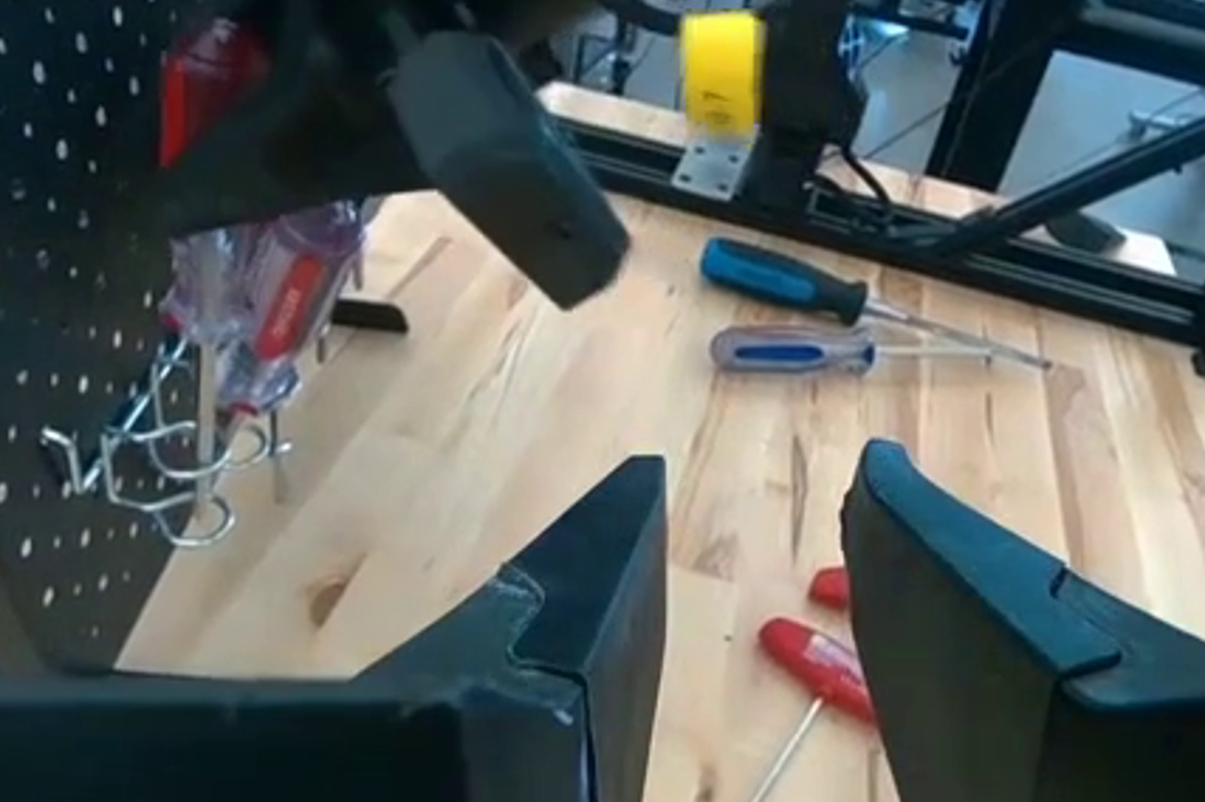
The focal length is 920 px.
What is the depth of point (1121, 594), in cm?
49.8
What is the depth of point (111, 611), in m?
0.347
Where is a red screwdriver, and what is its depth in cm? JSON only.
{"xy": [816, 659], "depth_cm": 41.9}
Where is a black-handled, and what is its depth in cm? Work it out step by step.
Position in the image: (771, 278)
Endpoints: (703, 254), (864, 308)
Apparent size = √((864 - 703)² + (308 - 254)²) = 170 px
Real size ≈ 11.9 cm
Depth = focal length × real size / apparent size = 920 × 11.9 / 170 = 64.4 cm
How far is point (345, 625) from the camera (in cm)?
40.9
